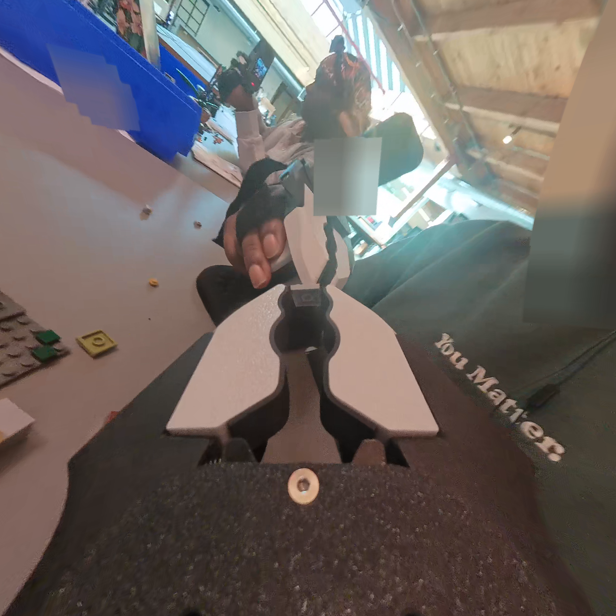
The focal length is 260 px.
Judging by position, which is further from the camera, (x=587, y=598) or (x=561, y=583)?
(x=587, y=598)

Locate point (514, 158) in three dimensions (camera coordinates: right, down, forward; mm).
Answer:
(3482, -2519, 4359)

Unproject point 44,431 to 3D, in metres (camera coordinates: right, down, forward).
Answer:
(-0.131, 0.061, 0.128)

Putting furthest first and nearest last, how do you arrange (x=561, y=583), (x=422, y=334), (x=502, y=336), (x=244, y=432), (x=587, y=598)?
1. (x=422, y=334)
2. (x=502, y=336)
3. (x=587, y=598)
4. (x=244, y=432)
5. (x=561, y=583)

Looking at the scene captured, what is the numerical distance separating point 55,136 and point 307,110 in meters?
0.69

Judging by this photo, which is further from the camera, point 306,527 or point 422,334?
point 422,334

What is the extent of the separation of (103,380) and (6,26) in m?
0.55

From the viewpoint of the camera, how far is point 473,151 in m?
4.79

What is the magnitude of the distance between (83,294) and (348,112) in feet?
2.70

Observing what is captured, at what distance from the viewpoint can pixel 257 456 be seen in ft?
0.63

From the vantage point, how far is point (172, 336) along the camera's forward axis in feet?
0.71

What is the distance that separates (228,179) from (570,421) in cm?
80.8

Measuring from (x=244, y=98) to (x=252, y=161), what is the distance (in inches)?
6.85

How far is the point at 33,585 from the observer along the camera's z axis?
4.0 cm

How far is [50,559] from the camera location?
43mm

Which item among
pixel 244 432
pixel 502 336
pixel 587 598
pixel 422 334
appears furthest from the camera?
pixel 422 334

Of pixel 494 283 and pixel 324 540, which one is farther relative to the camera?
pixel 494 283

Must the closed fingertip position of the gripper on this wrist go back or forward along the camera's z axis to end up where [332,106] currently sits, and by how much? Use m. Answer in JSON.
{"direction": "forward", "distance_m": 0.024}

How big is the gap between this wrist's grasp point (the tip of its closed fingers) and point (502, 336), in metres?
0.21

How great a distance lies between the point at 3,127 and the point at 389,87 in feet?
21.39

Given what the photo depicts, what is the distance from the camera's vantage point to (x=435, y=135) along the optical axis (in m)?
4.79

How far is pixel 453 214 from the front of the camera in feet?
16.13

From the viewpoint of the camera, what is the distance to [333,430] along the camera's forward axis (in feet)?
0.24

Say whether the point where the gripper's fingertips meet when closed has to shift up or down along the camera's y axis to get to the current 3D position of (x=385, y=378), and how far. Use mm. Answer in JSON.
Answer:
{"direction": "down", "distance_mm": 30}

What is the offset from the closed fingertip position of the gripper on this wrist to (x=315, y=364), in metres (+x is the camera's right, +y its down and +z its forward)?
(0.011, 0.081, 0.184)

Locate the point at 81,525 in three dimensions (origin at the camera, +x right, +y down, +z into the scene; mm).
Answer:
(-41, 39, 47)

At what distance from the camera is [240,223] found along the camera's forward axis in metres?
0.18
